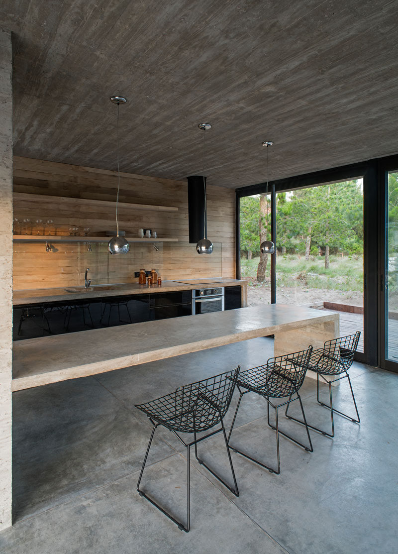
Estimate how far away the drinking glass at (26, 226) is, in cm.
423.0
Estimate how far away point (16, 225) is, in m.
4.156
